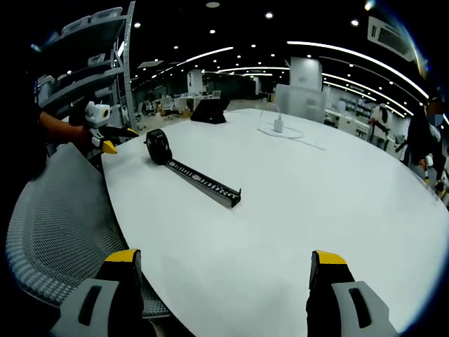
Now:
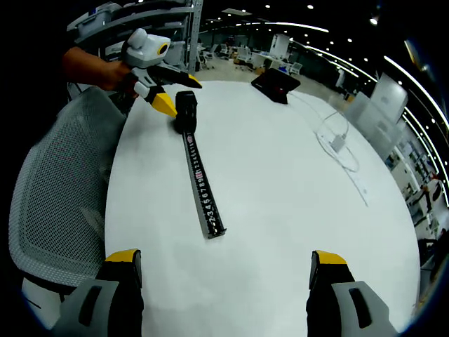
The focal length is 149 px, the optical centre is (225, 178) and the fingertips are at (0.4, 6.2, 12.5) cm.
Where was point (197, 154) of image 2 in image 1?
[186, 168]
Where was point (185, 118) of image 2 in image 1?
[161, 149]
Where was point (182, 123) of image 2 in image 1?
[159, 157]
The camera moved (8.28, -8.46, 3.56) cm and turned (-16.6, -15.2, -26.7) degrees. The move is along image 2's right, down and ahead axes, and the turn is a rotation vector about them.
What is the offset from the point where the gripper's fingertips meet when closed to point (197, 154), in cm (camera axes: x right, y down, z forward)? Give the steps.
Same point in image 1: (186, 168)
Lens distortion: small
Corrected for the turn = (186, 168) rotated by (16.6, 15.2, 26.7) degrees = (243, 116)
Parallax in x = 243 − 197 = 46 px
Pixels from centre = 243 − 225 = 18 px
Depth = (focal length × move right − pixels from centre × move ahead) ÷ parallax = (149 × 8.28 − 18 × 3.56) ÷ 46 = (1233.72 − 64.08) ÷ 46 = 1169.64 ÷ 46 = 25.4 cm
Right of the camera ≈ -5.0 cm
Down from the camera ≈ -4.1 cm
From the fingertips = (right, down, depth) − fingertips = (-5.0, -4.1, 25.4) − (0.4, 6.2, 12.5) = (-5.4, -10.3, 12.9) cm
If I closed now, would that point be between the fingertips? no
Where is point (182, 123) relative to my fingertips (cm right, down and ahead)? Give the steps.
Same point in image 1: (159, 157)
Lens distortion: small
Corrected for the turn = (159, 157) rotated by (16.6, 15.2, 26.7) degrees = (223, 94)
Parallax in x = 223 − 182 = 41 px
Pixels from centre = 223 − 225 = -2 px
Depth = (focal length × move right − pixels from centre × move ahead) ÷ parallax = (149 × 8.28 − (-2) × 3.56) ÷ 41 = (1233.72 − (-7.12)) ÷ 41 = 1240.84 ÷ 41 = 30.3 cm
Right of the camera ≈ -9.5 cm
Down from the camera ≈ -12.0 cm
From the fingertips = (right, down, depth) − fingertips = (-9.5, -12.0, 30.3) − (0.4, 6.2, 12.5) = (-9.9, -18.2, 17.8) cm
If I closed now, would that point be between the fingertips? no
